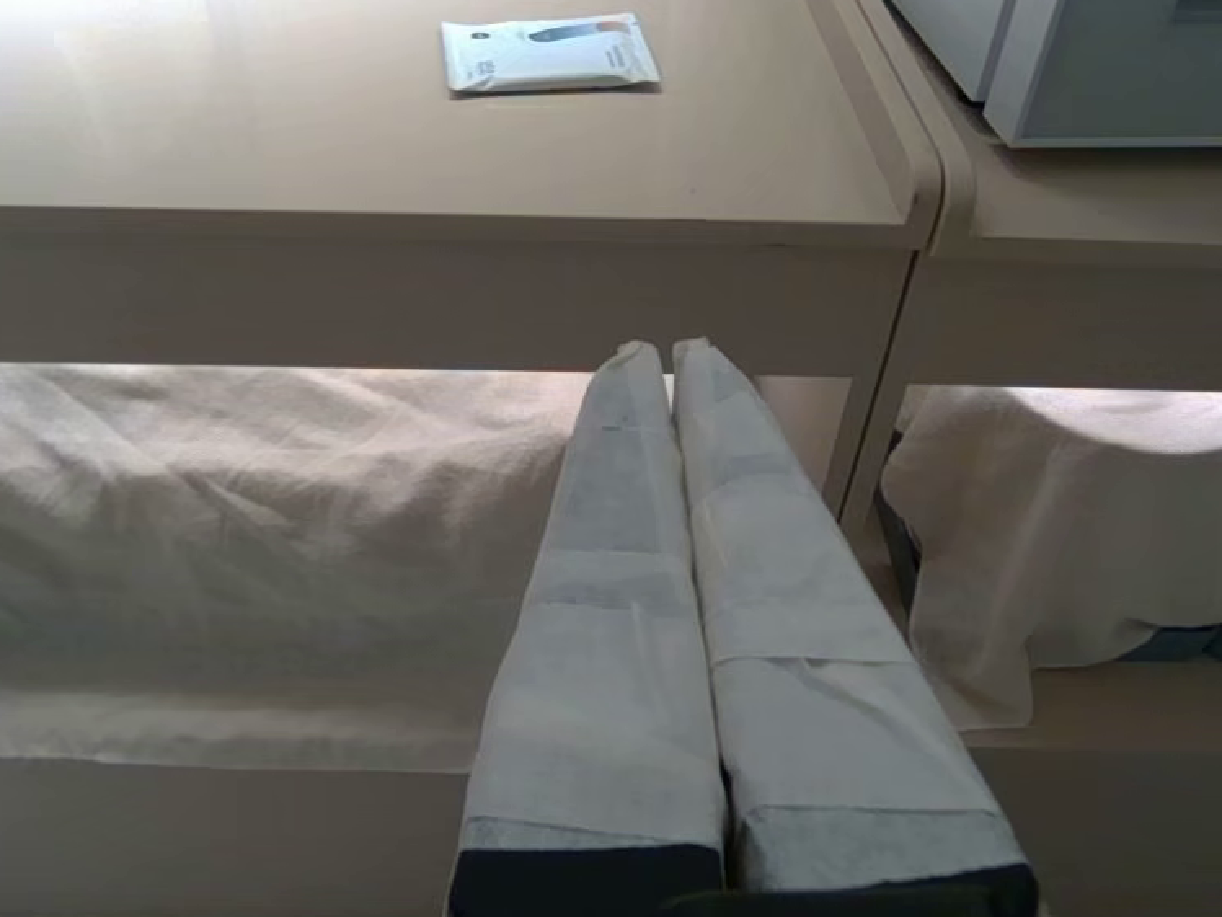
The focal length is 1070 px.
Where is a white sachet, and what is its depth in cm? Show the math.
Pixel: (565, 53)
Edges: (445, 60), (647, 49)
Size in the image = sqrt((647 - 445)**2 + (60 - 49)**2) = 202 px
True size ~ 12.3 cm
Distance = focal length * true size / size in the image = 1070 * 12.3 / 202 = 65.2 cm
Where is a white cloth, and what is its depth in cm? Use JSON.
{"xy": [188, 562], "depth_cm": 85.5}
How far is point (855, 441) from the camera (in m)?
0.647
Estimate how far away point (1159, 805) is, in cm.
95.3
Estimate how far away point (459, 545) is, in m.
0.838
